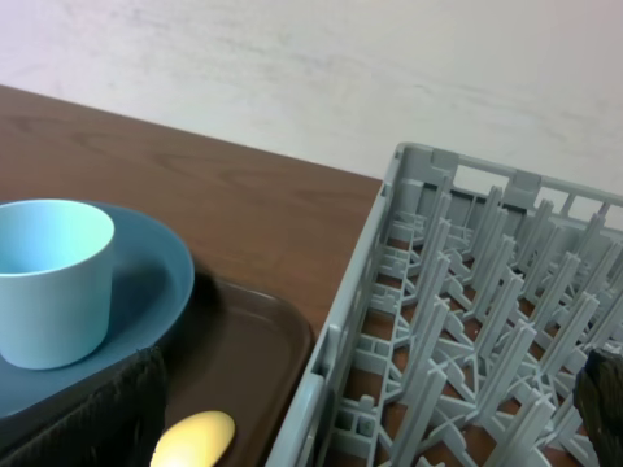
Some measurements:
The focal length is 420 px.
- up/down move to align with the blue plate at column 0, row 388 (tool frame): Down 0.110 m.
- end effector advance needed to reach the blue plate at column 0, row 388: 0.106 m.
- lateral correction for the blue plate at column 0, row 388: Left 0.210 m.
